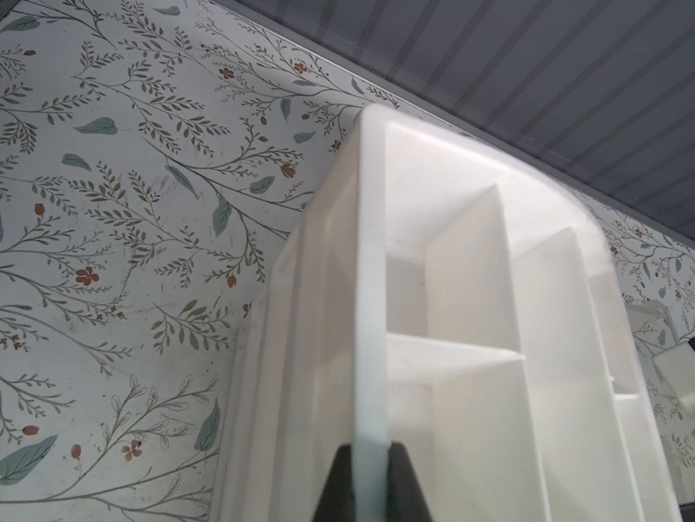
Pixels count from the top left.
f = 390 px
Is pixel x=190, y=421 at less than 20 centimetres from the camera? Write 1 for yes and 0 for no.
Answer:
0
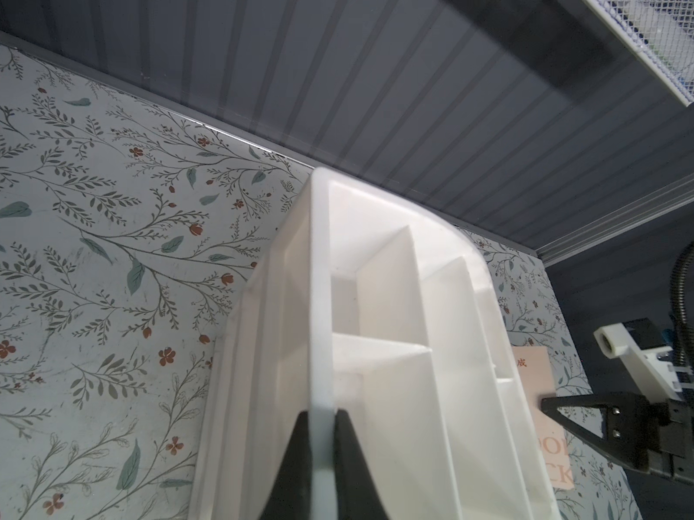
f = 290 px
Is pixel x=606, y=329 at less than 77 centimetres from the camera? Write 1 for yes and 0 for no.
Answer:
1
